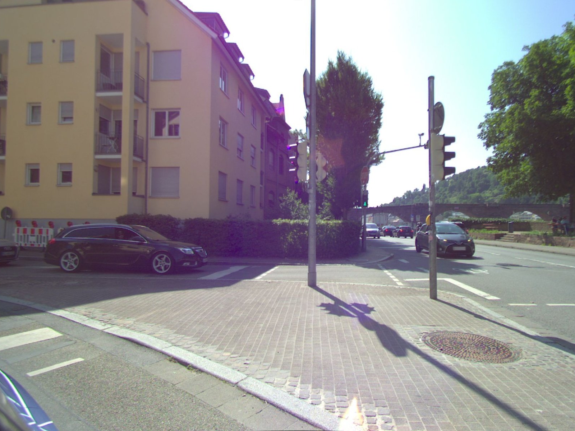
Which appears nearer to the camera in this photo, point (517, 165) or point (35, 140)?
point (35, 140)

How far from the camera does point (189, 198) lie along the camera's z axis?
1719 cm

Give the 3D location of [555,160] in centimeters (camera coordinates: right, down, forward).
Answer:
(2088, -416, 2715)

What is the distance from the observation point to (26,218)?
16.9 meters

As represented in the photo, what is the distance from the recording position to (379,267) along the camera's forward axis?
1267 cm

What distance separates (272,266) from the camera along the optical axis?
1348cm

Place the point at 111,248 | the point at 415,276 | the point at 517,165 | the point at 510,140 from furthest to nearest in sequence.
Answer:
1. the point at 517,165
2. the point at 510,140
3. the point at 111,248
4. the point at 415,276

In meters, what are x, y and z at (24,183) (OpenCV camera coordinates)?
(-12.12, -1.45, 17.05)

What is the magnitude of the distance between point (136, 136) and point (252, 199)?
983 cm

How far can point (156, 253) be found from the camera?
1081 centimetres

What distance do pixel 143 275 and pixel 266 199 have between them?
64.3 feet

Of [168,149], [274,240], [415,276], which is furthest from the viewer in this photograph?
[168,149]

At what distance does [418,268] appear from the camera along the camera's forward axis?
39.3 feet

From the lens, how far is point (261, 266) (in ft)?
44.5

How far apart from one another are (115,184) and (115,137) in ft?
7.72

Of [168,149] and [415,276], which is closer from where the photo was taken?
[415,276]

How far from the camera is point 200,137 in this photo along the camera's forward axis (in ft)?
56.3

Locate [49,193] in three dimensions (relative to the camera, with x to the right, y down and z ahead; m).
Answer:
(-10.89, -1.00, 16.81)

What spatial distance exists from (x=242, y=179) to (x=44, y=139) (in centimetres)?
1026

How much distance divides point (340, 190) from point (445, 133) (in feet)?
42.5

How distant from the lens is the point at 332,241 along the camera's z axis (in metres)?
15.0

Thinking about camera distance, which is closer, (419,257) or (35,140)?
(419,257)

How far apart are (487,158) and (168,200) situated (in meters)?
24.9
